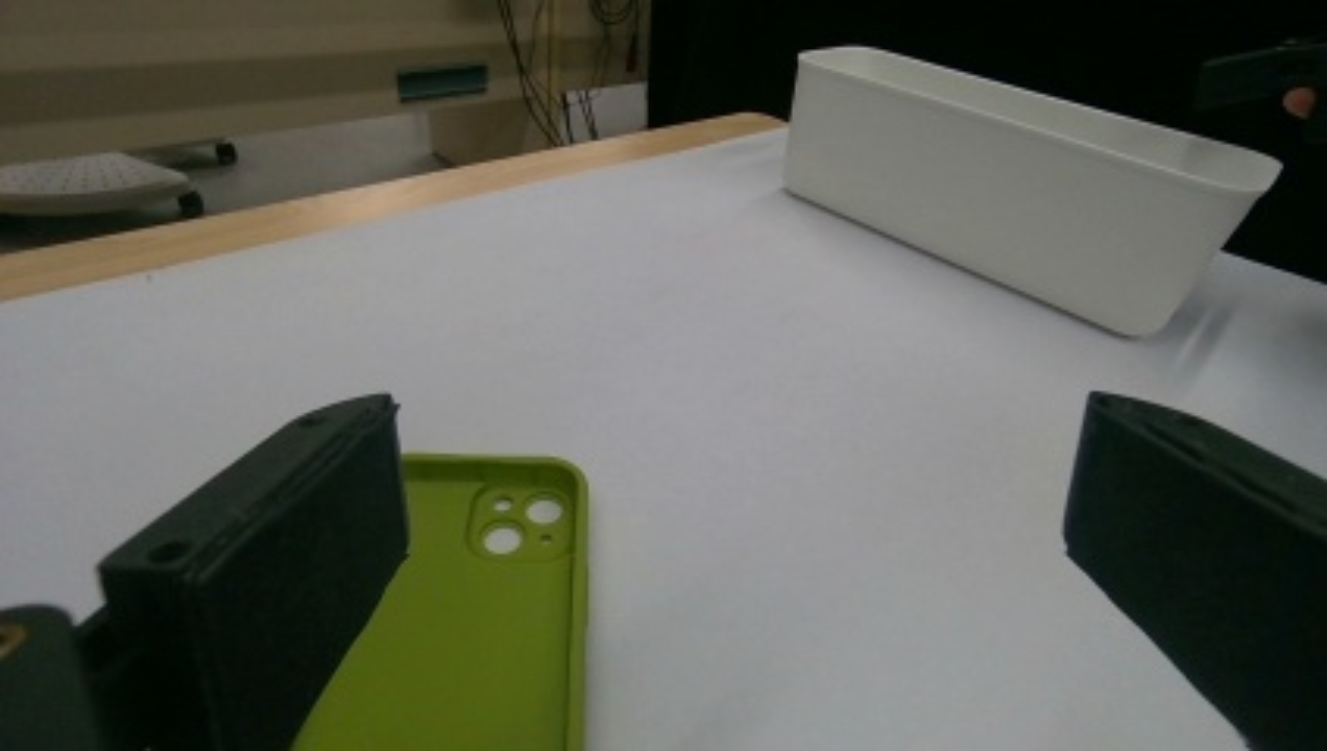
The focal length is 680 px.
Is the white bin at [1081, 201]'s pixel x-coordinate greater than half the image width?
Yes.
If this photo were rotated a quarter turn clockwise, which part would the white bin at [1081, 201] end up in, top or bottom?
Bottom.
